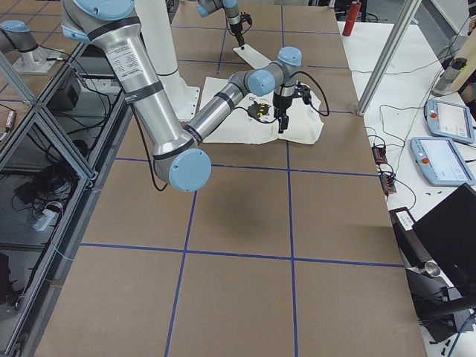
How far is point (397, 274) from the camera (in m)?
0.971
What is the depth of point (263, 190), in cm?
117.8
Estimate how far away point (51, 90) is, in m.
1.662
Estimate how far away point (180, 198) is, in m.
1.153
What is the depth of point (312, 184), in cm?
119.3
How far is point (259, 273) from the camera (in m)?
0.979
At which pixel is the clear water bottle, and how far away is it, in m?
(449, 74), 1.627 m
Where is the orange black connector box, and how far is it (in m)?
(380, 155), 1.380 m
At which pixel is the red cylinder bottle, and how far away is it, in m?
(353, 13), 1.958 m
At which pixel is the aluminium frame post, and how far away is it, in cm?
(408, 12), 102.1 cm
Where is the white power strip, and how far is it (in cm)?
(42, 224), 184.7 cm
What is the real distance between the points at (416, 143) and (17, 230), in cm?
251.1
